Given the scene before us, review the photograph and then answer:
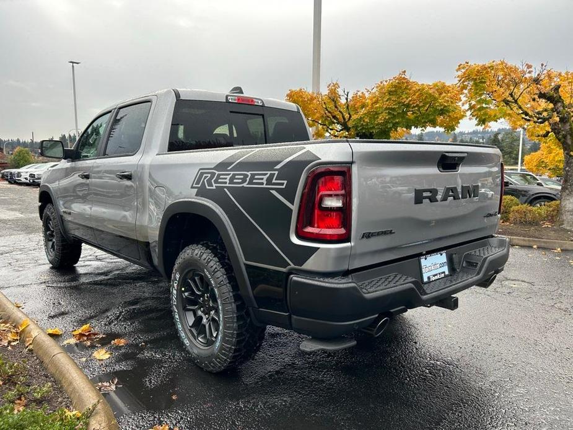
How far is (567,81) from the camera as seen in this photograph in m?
9.66

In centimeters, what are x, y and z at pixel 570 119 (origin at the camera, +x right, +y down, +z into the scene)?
(596, -199, 880)

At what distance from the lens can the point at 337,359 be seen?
3.17m

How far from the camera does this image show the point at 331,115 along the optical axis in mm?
12586

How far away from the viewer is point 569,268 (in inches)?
238

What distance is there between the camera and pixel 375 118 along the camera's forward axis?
462 inches

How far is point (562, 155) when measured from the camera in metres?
18.5

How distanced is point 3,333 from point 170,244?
149 centimetres

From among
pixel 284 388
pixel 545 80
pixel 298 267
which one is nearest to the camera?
pixel 298 267

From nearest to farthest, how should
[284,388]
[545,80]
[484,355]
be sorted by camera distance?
[284,388]
[484,355]
[545,80]

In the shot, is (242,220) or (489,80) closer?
(242,220)

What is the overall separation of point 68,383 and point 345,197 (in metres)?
2.00

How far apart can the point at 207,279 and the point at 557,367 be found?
2.61 m

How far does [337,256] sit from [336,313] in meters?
0.29

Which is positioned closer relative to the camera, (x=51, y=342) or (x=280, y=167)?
(x=280, y=167)

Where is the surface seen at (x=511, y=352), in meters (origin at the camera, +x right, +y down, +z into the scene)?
(1.77, 1.08, 3.31)

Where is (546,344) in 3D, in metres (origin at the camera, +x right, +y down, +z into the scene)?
(2.12, 1.06, 3.44)

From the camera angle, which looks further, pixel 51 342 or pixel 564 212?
pixel 564 212

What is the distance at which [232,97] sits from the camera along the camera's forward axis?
395 cm

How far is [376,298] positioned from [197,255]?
1281mm

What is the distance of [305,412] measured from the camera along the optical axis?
250 centimetres

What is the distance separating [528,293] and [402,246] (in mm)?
3193

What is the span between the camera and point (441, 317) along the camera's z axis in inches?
160
